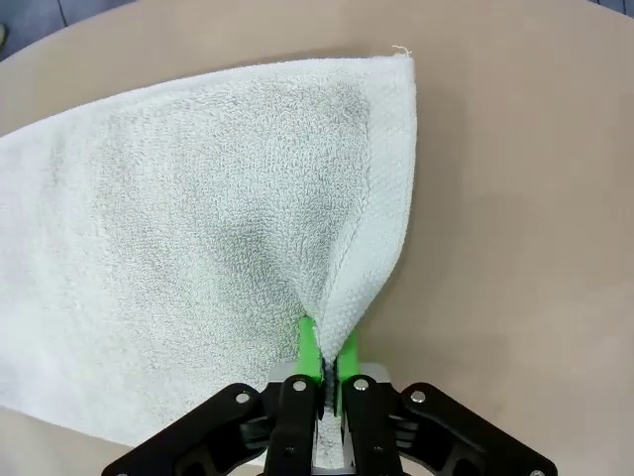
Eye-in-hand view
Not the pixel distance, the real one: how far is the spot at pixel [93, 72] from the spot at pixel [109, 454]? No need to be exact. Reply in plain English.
From the spot at pixel [93, 72] to the spot at pixel [109, 454] it is 268 millimeters.
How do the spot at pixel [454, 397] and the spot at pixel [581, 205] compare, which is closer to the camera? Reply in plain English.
For the spot at pixel [454, 397] versus the spot at pixel [581, 205], closer to the camera is the spot at pixel [581, 205].
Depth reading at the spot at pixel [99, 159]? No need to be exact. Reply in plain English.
In camera coordinates, the spot at pixel [99, 159] has a depth of 138 millimeters.
